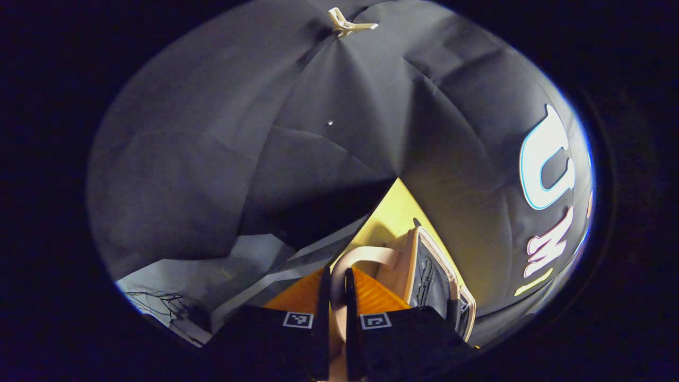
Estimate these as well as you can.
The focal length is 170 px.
> What's the camera depth reading for the spot at pixel (403, 80) in centimetres? Roughly is fine.
roughly 33 cm
> Depth of the spot at pixel (446, 128) from the viewer in centimetres? Roughly is fine.
roughly 37 cm
> Estimate the distance from the camera to the spot at pixel (254, 224). Use centimetres. Roughly is fine.
roughly 67 cm
